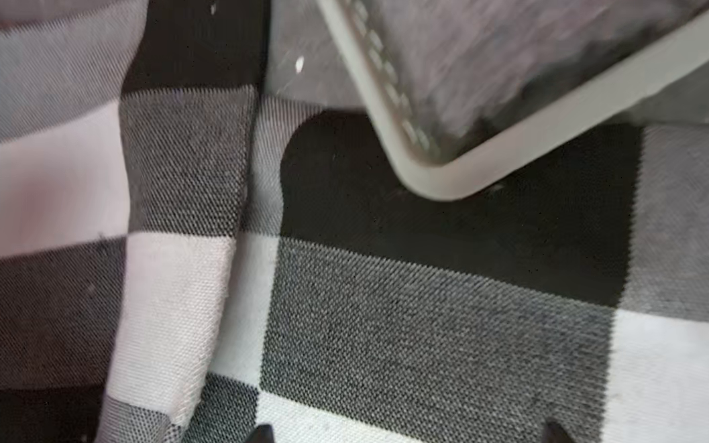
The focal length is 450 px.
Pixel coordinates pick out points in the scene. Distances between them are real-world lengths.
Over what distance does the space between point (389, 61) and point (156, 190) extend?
0.197 meters

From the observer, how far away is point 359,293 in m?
0.238

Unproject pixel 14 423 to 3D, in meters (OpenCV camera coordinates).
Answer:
(-0.226, 0.126, 0.335)

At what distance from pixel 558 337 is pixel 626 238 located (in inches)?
1.99

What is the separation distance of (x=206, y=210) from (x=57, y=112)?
0.504ft

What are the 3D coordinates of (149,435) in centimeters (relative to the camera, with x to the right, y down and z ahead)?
(-11.1, 11.0, 26.8)

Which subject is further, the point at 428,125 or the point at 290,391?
the point at 290,391

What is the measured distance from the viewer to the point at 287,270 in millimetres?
257

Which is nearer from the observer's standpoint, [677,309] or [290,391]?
[677,309]

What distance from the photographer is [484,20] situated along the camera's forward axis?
0.425 ft

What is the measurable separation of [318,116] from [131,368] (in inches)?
6.87

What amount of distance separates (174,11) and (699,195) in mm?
313

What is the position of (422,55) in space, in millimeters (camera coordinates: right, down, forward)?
(23, -52, 148)

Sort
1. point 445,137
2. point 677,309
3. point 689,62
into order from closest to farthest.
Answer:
point 689,62 → point 445,137 → point 677,309

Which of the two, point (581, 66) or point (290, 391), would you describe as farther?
point (290, 391)

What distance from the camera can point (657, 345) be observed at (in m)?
0.180

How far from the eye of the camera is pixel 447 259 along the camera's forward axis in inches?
8.60

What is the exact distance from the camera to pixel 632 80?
117 mm

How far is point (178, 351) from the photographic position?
0.270m

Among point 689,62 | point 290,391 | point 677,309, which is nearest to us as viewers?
point 689,62

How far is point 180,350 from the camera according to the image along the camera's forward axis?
0.884ft

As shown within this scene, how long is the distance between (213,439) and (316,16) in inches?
9.10

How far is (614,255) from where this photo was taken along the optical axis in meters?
0.187
